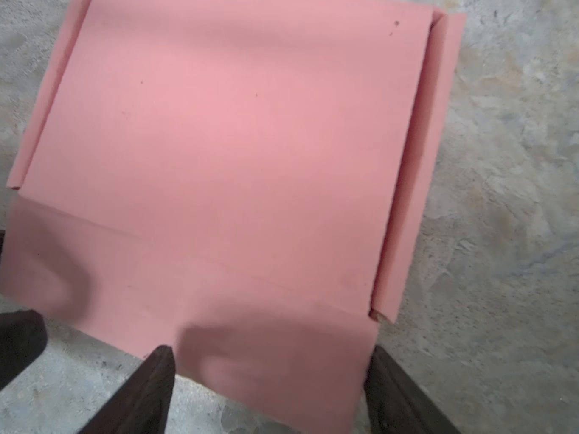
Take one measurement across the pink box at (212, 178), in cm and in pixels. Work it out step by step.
Real span ≈ 15.8 cm
Endpoints: (26, 130), (417, 231)
Apparent span = √((417 − 26)² + (231 − 130)²) = 404 px
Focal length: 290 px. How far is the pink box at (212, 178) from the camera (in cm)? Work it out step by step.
Distance = focal length × real span ÷ apparent span = 290 × 15.8 ÷ 404 = 11.3 cm
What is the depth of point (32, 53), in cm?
18.7
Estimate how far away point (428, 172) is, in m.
0.092
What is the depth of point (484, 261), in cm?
12.4
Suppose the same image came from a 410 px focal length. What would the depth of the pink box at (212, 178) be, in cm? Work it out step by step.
Distance = focal length × real span ÷ apparent span = 410 × 15.8 ÷ 404 = 16.0 cm
